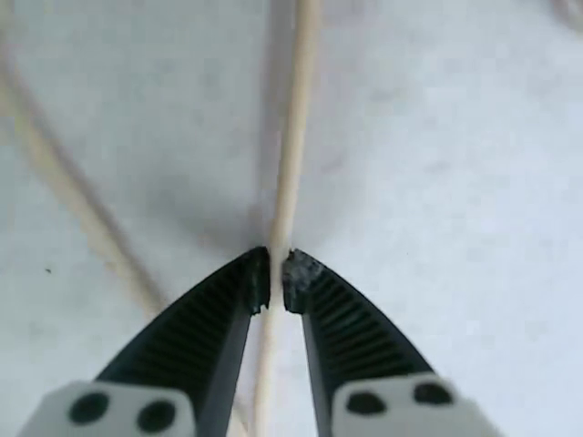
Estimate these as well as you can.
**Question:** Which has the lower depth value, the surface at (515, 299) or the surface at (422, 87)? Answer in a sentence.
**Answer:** The surface at (422, 87) is the nearer one.

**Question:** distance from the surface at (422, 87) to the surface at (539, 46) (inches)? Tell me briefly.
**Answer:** Straight line: 1.5 in.

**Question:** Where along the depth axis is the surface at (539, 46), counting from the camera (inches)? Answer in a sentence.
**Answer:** I'd say 5.0 in.

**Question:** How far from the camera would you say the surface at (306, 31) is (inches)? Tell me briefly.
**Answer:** Somewhere near 4.6 in.

